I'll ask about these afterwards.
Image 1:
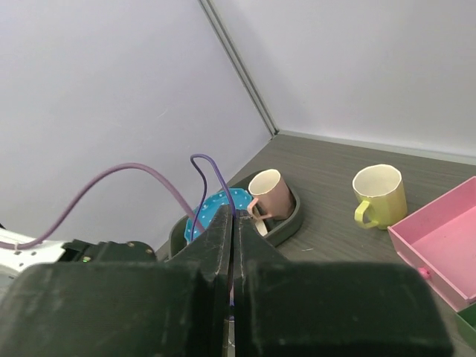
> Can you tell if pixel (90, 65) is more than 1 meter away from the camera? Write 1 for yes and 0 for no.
0
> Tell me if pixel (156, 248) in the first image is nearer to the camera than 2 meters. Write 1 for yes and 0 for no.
1
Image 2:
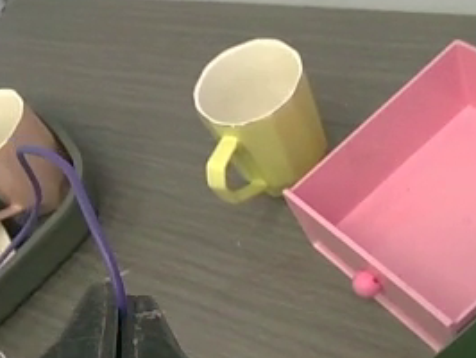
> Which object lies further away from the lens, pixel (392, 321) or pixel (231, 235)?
pixel (231, 235)
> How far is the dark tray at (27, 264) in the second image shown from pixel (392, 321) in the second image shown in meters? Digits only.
0.301
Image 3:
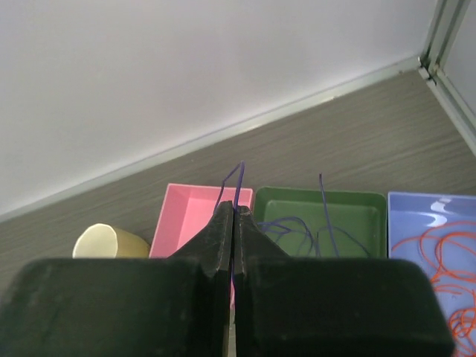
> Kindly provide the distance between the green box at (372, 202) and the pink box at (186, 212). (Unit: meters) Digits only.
0.310
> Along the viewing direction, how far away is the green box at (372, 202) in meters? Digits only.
0.414
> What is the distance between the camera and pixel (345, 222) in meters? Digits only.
0.437
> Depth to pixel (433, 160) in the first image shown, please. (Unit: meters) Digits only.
0.629
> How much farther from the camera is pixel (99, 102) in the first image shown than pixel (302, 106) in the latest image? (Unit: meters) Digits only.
0.233
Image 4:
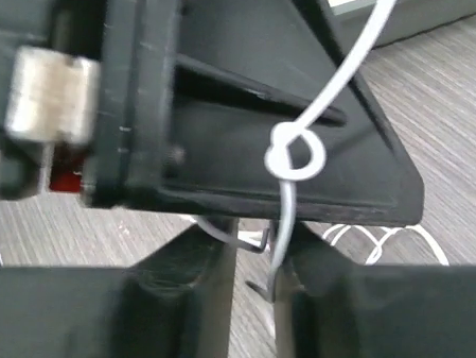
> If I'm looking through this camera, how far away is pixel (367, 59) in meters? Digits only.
0.309
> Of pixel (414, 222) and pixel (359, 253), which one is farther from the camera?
pixel (359, 253)
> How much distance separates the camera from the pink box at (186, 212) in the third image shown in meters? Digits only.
0.530
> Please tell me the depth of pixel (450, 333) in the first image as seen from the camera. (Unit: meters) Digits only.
0.402
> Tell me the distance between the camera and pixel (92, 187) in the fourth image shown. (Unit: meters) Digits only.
0.061
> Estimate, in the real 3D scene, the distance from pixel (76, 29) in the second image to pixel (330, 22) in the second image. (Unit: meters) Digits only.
0.327
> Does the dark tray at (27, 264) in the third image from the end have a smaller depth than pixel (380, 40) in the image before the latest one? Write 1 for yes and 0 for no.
0
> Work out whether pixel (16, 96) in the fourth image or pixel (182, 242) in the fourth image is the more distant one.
pixel (182, 242) in the fourth image
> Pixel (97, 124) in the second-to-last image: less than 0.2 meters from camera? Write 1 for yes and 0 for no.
0
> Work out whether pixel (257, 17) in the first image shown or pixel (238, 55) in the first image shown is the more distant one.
pixel (238, 55) in the first image shown
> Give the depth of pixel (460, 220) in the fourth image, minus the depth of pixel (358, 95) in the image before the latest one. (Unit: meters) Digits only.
-0.279
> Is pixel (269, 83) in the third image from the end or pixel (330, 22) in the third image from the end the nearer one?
pixel (269, 83) in the third image from the end
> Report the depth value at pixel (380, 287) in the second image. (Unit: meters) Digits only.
0.475
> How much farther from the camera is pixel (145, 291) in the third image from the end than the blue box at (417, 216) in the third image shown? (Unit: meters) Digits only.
0.180
